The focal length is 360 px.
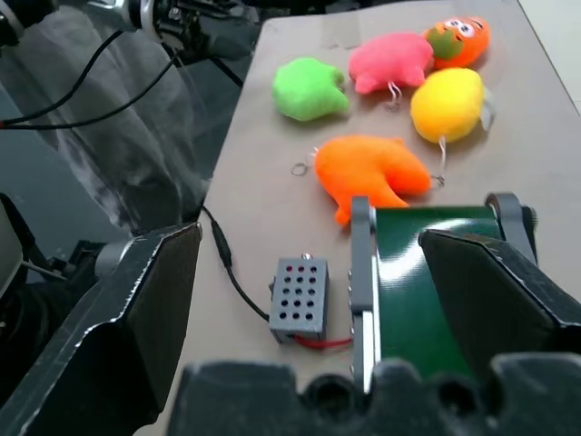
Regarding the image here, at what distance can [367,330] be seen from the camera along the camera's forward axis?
0.681ft

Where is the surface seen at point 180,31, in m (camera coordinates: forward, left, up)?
(0.410, 0.119, 0.210)

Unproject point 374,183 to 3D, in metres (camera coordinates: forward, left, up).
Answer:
(0.311, -0.078, 0.028)

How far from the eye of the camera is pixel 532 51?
447 mm

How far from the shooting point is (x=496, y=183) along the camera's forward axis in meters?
0.334

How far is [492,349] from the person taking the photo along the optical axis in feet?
0.238

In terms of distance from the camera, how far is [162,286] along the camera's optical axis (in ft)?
0.235

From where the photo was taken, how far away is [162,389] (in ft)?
0.228

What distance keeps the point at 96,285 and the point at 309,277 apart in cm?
22.3

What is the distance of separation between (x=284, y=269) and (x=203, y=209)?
131 millimetres

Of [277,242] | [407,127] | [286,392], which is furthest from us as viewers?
[407,127]

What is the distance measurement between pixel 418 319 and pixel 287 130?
0.288 m

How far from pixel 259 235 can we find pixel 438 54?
0.301 m

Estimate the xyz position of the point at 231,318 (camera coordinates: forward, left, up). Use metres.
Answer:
(0.295, 0.043, -0.085)

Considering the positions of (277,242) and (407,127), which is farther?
(407,127)

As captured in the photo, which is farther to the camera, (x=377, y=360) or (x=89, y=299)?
(x=377, y=360)

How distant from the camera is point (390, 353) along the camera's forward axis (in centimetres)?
19.7

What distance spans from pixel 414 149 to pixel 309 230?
146 millimetres

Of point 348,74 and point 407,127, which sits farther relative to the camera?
point 348,74

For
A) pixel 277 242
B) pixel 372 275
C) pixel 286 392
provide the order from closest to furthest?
pixel 286 392 < pixel 372 275 < pixel 277 242

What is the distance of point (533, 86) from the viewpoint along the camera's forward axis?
0.408 m

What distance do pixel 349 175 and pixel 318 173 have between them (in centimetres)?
3.5

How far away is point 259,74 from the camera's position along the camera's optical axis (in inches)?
20.41
